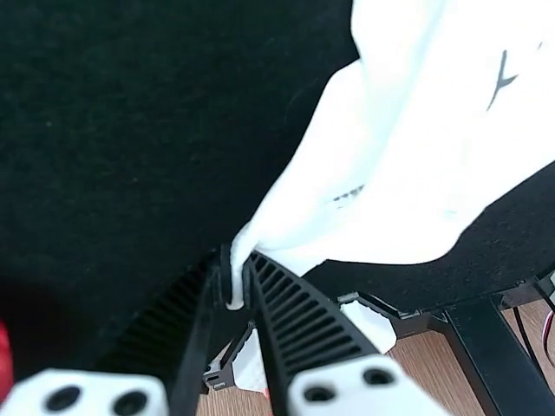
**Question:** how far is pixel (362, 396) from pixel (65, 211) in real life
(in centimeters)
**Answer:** 11.3

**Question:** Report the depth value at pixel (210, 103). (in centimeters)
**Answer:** 11.6

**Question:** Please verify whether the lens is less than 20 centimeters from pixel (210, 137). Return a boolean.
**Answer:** True

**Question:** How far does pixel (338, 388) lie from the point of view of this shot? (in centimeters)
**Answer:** 7.5

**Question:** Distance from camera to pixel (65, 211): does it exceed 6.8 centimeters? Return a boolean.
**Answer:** True

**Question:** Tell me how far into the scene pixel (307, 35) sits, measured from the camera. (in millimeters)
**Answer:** 108

